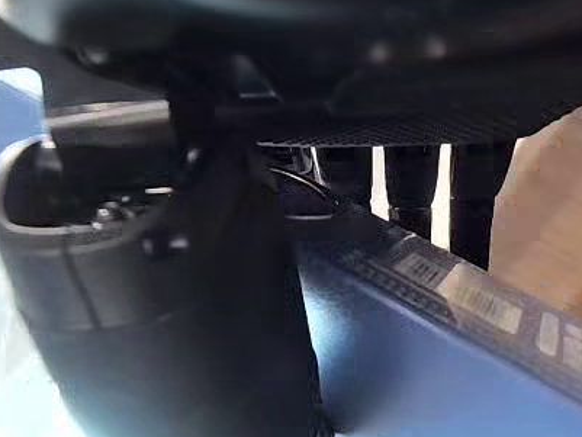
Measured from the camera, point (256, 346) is 62 mm away.
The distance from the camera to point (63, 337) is 53 mm.
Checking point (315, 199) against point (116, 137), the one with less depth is point (116, 137).
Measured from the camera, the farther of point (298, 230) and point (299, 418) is point (298, 230).
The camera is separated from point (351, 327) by 83 mm.
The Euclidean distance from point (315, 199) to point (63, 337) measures 58 mm.
